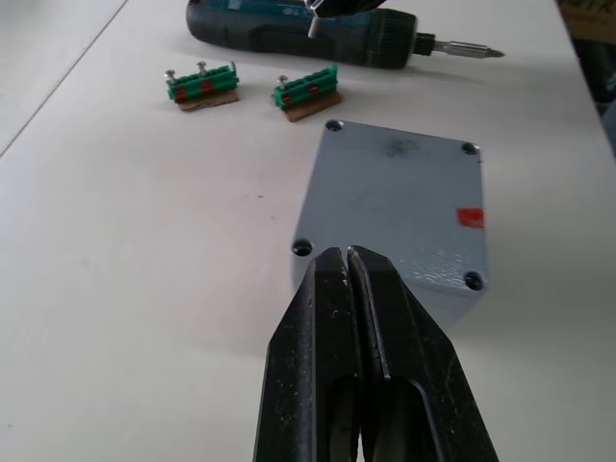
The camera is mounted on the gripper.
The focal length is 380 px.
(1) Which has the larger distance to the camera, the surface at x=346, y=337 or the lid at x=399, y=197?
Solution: lid at x=399, y=197
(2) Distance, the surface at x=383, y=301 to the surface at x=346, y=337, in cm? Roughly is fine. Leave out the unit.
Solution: 1
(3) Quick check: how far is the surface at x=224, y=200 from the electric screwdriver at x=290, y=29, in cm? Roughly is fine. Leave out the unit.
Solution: 14
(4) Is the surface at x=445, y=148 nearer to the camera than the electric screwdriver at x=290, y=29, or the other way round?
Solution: surface at x=445, y=148
